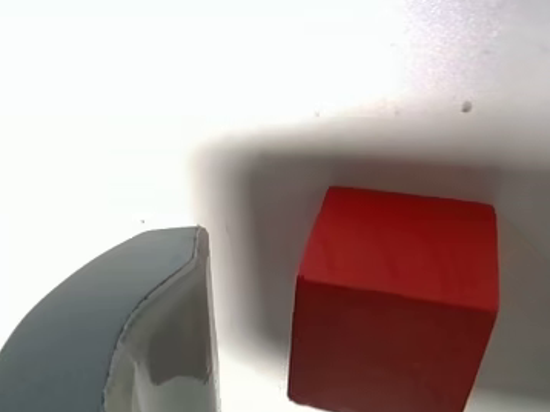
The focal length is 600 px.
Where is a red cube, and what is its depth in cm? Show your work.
Position in the image: (398, 275)
Edges: (296, 295), (493, 323)
Size in pixels = √((493 - 296)² + (323 - 295)²) = 199 px
True size ≈ 3.7 cm
Distance = focal length · true size / size in pixels = 600 · 3.7 / 199 = 11.2 cm
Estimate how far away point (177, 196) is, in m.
0.173
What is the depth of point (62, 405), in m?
0.078
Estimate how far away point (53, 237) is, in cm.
20.0
